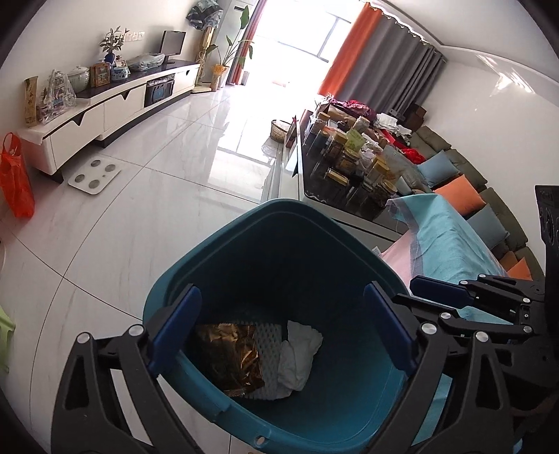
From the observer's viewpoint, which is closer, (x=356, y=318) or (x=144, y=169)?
(x=356, y=318)

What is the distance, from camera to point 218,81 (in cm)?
239.1

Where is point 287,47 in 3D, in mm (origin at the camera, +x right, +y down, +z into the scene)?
(109, -3692, 3291)

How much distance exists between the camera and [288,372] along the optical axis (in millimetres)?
218

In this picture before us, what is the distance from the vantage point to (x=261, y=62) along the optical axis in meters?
3.454

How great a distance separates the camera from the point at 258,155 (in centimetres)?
161.1

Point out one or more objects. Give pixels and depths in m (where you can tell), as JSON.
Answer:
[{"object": "white foam net", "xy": [269, 349]}, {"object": "white tiled floor", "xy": [140, 210], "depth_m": 0.870}, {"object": "dark glass desk", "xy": [314, 182]}, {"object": "gold snack wrapper", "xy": [231, 360]}, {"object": "crumpled white tissue", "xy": [297, 353], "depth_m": 0.231}, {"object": "long white TV cabinet", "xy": [105, 105]}]

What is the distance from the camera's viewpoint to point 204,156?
4.470 feet

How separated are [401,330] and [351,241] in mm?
119

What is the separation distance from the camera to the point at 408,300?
100 millimetres

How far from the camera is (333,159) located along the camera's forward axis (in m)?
0.961

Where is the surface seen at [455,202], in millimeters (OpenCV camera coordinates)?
(1549, -216, 1449)

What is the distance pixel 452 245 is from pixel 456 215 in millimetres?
147

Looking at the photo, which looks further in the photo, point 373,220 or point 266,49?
point 266,49

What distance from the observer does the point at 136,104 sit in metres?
1.172

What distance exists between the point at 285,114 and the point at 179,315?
9.603 feet

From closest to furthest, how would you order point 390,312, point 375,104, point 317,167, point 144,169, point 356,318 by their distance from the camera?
point 390,312 → point 356,318 → point 317,167 → point 144,169 → point 375,104

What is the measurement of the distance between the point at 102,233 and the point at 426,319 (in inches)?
41.74
